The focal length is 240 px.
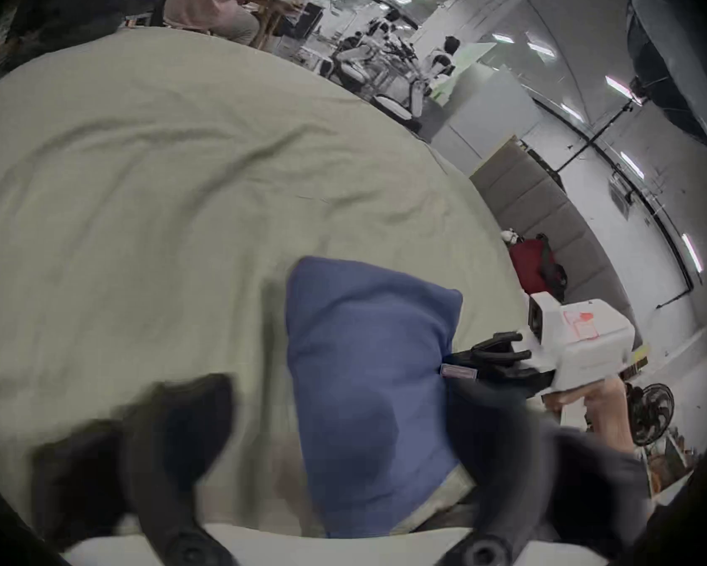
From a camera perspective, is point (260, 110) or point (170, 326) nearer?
point (170, 326)

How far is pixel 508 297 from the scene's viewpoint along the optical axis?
0.489 metres

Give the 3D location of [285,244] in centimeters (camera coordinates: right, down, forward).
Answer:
(-5.2, -2.9, 17.5)

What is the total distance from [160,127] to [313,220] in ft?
0.606

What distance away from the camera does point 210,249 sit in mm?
135

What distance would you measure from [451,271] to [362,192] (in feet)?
0.572

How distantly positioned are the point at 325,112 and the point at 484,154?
3381 millimetres

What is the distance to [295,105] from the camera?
335mm

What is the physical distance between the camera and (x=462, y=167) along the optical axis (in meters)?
2.964

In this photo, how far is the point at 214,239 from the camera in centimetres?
14.0

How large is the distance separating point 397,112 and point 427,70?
2.149 feet

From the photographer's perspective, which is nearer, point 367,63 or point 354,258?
point 354,258

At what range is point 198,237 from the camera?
0.438 feet

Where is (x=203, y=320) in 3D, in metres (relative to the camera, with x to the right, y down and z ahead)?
(-0.083, 0.022, 0.114)

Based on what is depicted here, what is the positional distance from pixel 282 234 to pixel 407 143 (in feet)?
2.087

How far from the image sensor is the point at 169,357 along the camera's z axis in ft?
0.307

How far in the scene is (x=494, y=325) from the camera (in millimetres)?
355

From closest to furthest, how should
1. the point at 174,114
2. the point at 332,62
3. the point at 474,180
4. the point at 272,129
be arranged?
the point at 174,114
the point at 272,129
the point at 474,180
the point at 332,62

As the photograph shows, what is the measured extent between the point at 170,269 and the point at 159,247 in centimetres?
1.9

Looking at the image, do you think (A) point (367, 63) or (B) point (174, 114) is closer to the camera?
(B) point (174, 114)

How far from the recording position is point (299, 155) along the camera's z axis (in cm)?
25.3

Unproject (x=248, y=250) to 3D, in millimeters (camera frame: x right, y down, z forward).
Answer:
(-72, -22, 153)

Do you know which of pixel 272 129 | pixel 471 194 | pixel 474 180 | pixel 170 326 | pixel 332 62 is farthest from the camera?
pixel 332 62
